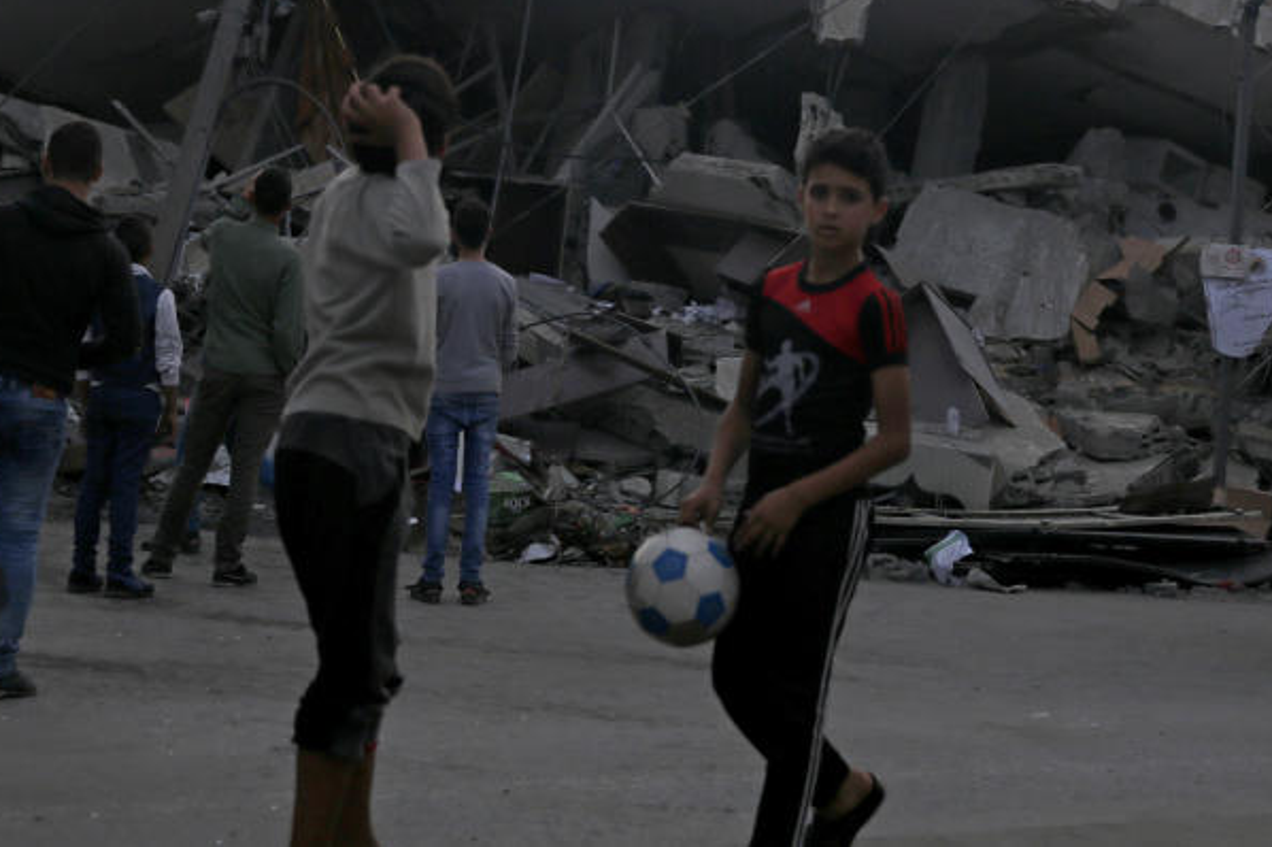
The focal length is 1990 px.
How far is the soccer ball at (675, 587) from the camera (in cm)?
387.5
